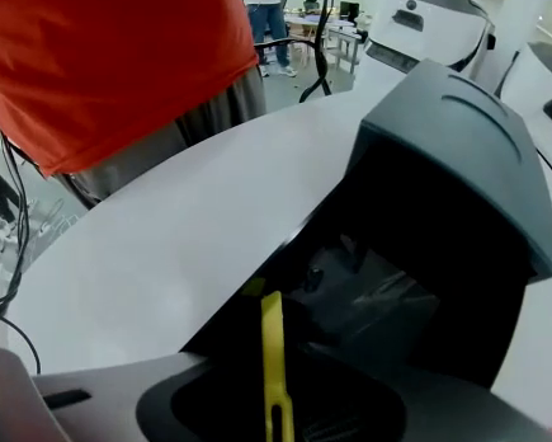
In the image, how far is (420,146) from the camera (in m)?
0.080

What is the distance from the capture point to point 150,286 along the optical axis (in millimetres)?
157

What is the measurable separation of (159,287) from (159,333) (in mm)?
42

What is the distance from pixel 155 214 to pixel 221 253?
0.093 metres

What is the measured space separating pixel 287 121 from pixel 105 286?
0.287 meters

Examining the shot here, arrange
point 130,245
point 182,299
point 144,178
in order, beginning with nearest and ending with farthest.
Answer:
point 182,299 → point 130,245 → point 144,178

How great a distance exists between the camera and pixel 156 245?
0.174 m

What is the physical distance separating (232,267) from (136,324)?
0.112 metres

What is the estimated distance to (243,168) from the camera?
0.206 m

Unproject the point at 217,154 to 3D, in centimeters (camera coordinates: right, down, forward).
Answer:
(-6.9, -7.9, 21.9)

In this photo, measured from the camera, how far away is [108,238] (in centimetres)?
18.3

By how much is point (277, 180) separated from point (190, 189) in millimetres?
94

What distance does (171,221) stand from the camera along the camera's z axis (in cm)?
18.4

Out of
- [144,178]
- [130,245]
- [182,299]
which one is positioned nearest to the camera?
[182,299]

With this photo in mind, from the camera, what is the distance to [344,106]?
9.66 inches

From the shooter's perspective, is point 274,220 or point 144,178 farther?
point 144,178

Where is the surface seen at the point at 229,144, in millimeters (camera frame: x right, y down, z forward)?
(-57, -94, 225)

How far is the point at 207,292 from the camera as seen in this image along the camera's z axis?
153 millimetres

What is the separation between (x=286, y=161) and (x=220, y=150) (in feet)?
0.268

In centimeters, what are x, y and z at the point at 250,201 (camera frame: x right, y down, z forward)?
(-2.5, -2.0, 18.8)

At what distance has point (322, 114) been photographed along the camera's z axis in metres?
0.237

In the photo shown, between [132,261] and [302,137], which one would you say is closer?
[132,261]

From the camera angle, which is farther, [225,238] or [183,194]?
[183,194]
